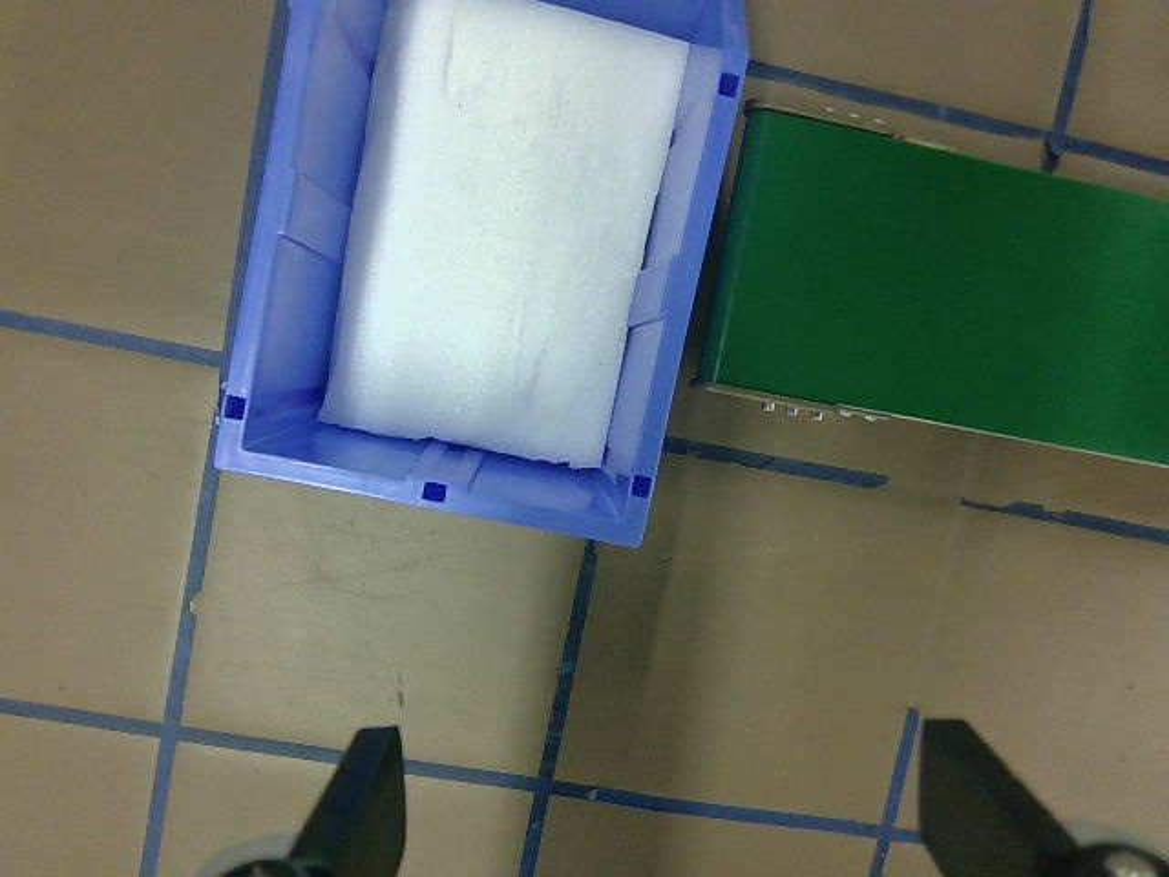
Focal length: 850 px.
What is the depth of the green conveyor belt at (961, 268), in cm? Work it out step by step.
Physical size ~ 14.6 cm
Edges: (933, 422), (981, 161)
Size in the image = sqrt((981 - 933)**2 + (422 - 161)**2) = 265 px
Distance from the camera = focal length * physical size / size in the image = 850 * 14.6 / 265 = 46.8 cm
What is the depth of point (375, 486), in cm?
39.0
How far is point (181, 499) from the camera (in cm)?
52.0
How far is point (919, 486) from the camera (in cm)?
56.1
